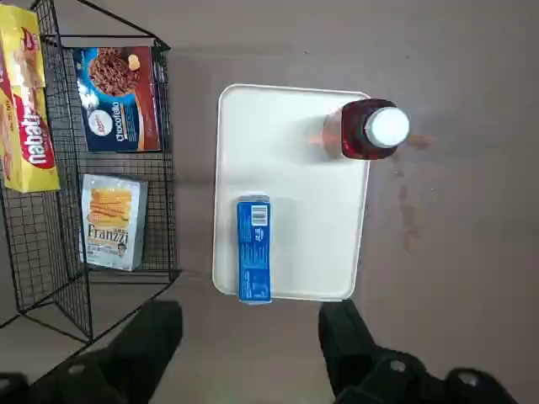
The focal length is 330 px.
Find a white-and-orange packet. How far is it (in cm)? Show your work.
Location: (115, 221)
Opposite edges: (109, 268), (116, 176)
Size in pixels = sqrt((116 - 109)**2 + (268 - 176)**2) = 92 px
True size ~ 16.2 cm
Distance = focal length * true size / size in pixels = 330 * 16.2 / 92 = 58.1 cm
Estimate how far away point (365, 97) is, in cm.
55.0
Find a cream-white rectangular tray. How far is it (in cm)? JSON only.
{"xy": [296, 193], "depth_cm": 58.5}
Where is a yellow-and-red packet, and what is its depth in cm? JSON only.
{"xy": [27, 104], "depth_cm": 35.3}
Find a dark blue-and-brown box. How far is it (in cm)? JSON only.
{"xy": [120, 99], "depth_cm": 50.1}
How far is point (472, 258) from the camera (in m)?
0.605
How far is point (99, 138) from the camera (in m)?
0.518
